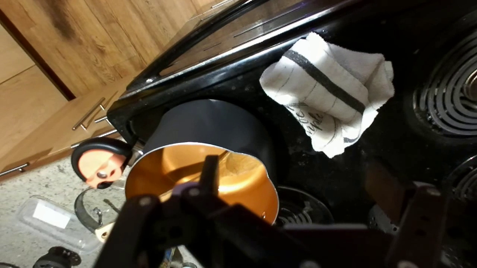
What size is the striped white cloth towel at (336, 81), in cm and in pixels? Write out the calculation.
True span ≈ 13.3 cm
Endpoints: (296, 118), (369, 53)
Span in pixels = √((369 − 296)² + (118 − 53)²) = 98 px
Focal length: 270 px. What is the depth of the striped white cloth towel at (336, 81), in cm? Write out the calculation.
Depth = focal length × true span / span in pixels = 270 × 13.3 / 98 = 36.6 cm
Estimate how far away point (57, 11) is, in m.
1.31
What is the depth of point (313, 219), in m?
0.60
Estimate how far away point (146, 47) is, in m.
1.39
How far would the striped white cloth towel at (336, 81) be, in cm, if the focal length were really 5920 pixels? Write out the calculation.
Depth = focal length × true span / span in pixels = 5920 × 13.3 / 98 = 803.4 cm
